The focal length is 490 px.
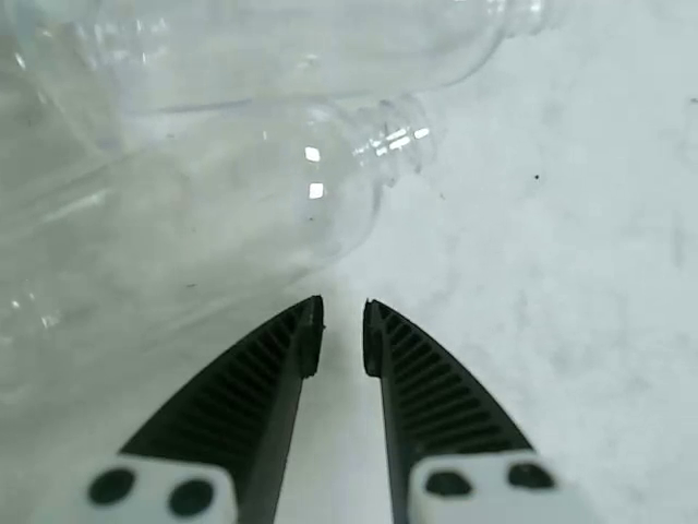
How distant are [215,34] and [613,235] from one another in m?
0.14

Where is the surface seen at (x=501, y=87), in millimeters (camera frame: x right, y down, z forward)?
(44, -54, 153)

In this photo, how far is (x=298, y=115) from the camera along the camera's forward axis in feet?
0.48

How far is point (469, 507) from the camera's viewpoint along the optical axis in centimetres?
7.1

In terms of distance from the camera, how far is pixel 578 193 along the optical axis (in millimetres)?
152

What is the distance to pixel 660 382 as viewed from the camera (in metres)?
0.15

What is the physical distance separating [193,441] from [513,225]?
0.11 m

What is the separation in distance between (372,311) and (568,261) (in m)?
0.06

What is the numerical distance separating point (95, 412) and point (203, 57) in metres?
0.11

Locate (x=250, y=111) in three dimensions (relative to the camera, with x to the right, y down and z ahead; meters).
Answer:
(-0.032, -0.045, 0.147)

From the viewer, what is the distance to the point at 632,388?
14.5cm

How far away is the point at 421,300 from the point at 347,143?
0.170 ft

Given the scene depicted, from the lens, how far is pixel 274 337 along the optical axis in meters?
0.12

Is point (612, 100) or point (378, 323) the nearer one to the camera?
point (378, 323)

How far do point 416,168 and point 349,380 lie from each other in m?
0.07

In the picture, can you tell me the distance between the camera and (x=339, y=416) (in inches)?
5.45

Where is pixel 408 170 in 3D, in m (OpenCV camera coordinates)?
(0.015, -0.027, 0.148)

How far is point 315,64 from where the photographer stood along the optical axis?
0.15 metres

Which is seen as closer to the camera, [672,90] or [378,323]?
[378,323]

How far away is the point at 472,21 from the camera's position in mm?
155
